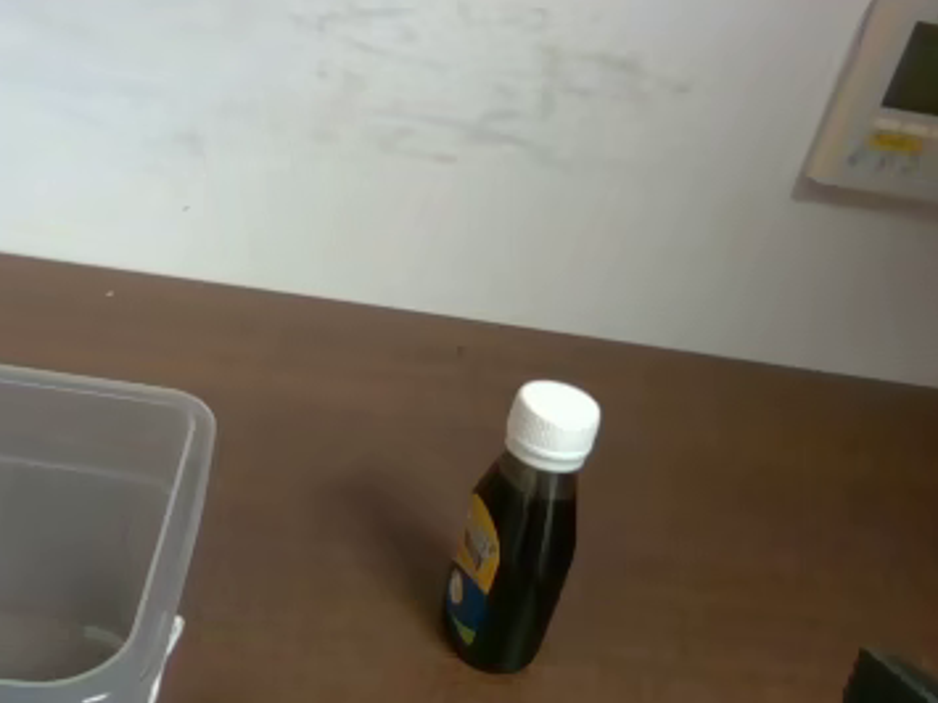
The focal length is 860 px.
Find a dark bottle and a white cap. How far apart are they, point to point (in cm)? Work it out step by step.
Dark bottle: at (511, 569), depth ≈ 31.3 cm
White cap: at (558, 413), depth ≈ 29.4 cm
Offset in the image plane ≈ 5.9 cm
Depth offset = 31.3 - 29.4 = 1.9 cm
Straight-line distance = sqrt(offset in the image plane^2 + depth offset^2) = sqrt(5.9^2 + 1.9^2) = 6.2 cm
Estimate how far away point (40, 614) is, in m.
0.318
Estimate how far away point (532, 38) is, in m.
0.560
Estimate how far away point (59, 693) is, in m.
0.178
